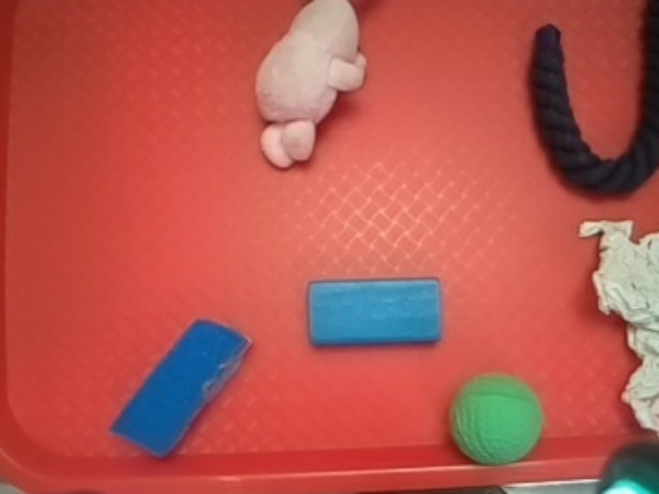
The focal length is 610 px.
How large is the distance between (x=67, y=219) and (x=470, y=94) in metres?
0.21

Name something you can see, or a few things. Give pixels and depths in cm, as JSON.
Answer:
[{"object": "tray", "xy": [41, 145], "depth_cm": 31.9}]

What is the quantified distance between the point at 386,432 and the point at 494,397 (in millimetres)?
59

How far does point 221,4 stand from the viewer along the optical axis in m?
0.33

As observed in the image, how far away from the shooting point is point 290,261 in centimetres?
29.9

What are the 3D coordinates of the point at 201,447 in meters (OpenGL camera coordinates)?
(-0.062, -0.095, -0.285)

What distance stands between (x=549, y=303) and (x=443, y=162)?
3.46 inches

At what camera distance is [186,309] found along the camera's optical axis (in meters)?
0.30

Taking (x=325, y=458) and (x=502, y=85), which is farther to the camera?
(x=502, y=85)

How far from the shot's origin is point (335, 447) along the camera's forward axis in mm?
282

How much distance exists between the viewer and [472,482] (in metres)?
0.26

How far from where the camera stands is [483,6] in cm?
32.1

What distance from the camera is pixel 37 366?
0.30 meters

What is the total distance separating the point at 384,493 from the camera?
26.6 cm

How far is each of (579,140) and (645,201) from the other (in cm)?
4.7

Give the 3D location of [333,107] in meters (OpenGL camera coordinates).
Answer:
(0.002, 0.070, -0.314)

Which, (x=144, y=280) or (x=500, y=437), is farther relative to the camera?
(x=144, y=280)
